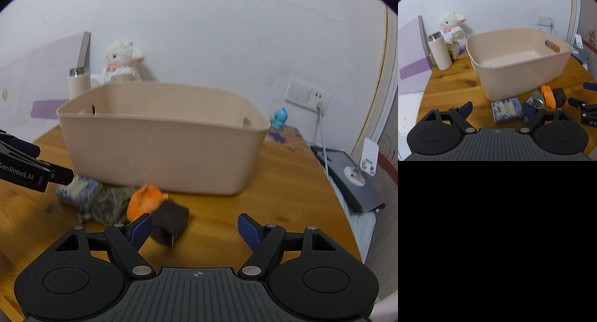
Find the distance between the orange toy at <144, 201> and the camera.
approx. 0.210 m
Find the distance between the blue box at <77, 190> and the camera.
approx. 0.216 m
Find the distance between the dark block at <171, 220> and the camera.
approx. 0.195 m
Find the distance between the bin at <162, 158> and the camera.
approx. 0.220 m
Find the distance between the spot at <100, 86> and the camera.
approx. 0.303 m
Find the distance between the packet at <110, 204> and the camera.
approx. 0.206 m
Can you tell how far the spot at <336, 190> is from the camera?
approx. 0.446 m
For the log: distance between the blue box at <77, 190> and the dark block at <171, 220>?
approx. 0.141 m
